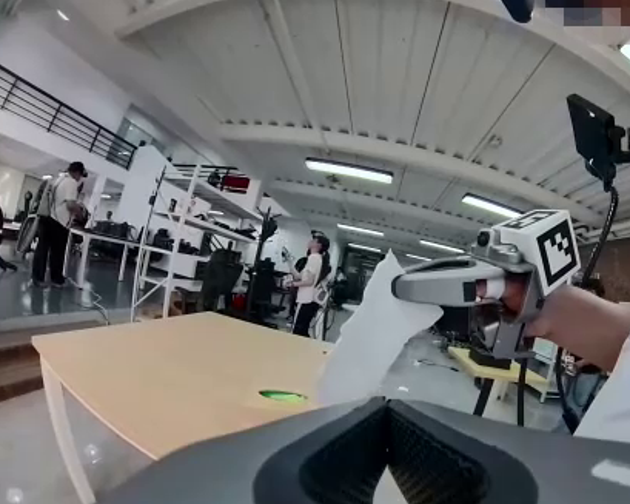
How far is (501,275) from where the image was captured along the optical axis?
163 mm

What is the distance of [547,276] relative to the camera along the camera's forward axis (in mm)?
138

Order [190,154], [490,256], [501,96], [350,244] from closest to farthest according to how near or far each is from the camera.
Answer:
[490,256] → [501,96] → [350,244] → [190,154]

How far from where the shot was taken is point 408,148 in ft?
8.456

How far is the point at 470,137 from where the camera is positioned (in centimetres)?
202.3

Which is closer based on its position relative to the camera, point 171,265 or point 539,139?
point 539,139

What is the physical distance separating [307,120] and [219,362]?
9.376ft

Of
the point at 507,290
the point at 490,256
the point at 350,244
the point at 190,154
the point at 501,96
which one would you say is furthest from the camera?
the point at 190,154

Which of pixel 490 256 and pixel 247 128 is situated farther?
pixel 247 128

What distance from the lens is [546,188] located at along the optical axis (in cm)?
206.9

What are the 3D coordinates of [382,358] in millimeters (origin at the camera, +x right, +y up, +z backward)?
(60, -100, -196)

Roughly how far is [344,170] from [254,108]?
4.460ft

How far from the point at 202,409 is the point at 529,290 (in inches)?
26.52

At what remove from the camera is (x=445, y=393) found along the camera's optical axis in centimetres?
215.1

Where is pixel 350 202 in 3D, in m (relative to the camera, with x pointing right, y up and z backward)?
(0.696, 1.022, -4.765)

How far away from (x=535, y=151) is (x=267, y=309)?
385.4 cm

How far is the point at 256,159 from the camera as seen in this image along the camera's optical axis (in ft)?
13.868

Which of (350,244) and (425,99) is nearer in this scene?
(425,99)

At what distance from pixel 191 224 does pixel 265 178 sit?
2.206 m

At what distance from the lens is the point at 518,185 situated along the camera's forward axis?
2.157 m

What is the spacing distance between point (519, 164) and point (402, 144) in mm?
1431

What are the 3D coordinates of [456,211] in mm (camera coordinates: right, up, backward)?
(2657, 861, -3924)

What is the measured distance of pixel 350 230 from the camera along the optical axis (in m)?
5.337
